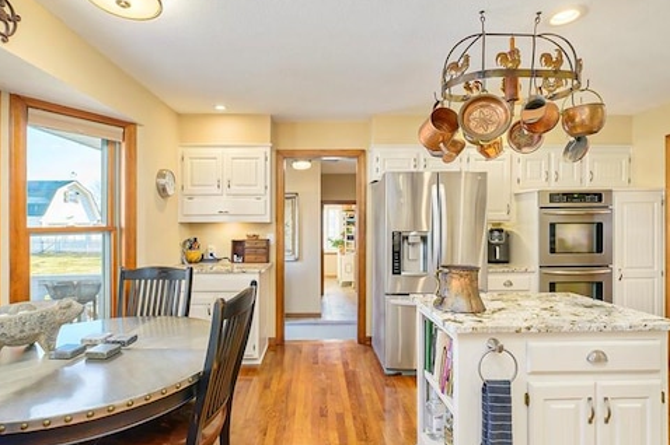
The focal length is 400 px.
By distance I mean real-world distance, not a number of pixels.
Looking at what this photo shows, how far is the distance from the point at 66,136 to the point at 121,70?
0.62 m

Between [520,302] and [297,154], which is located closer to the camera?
[520,302]

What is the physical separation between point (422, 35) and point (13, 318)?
248cm

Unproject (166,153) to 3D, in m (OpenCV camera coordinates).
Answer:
(-1.61, -0.66, 3.87)

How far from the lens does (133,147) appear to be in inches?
132

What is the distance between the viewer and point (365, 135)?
4514 millimetres

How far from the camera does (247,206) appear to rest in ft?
13.5

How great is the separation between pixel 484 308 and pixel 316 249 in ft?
14.2

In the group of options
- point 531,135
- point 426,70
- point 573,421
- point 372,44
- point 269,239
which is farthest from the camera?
point 269,239

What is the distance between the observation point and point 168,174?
3871mm

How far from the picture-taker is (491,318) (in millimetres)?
1776

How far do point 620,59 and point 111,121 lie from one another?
3734 mm

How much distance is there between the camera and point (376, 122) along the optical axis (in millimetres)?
4215

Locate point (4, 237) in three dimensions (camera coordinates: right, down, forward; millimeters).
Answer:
(-1956, 89, 2392)

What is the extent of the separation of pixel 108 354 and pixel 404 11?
86.2 inches

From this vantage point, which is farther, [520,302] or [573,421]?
[520,302]

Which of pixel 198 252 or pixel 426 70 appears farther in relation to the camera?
pixel 198 252

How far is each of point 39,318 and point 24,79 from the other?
144cm

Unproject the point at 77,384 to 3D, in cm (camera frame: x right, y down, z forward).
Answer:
(-92, 58, 143)

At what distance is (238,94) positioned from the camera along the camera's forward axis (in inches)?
139

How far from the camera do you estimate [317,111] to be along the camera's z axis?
4096mm

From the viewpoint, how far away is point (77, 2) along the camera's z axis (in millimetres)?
2078

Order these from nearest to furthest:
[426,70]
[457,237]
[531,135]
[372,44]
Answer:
[531,135], [372,44], [426,70], [457,237]
